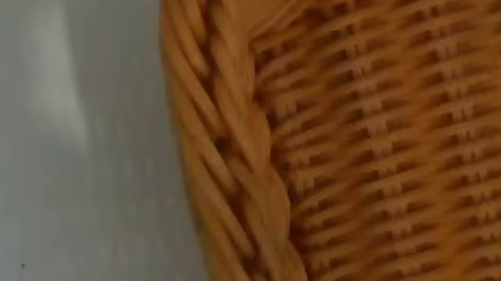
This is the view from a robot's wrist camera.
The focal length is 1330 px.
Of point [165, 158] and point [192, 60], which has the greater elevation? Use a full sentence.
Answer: Of point [165, 158] and point [192, 60], point [192, 60] is higher.
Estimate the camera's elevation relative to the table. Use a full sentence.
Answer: The lens's height over the table is 14.0in.
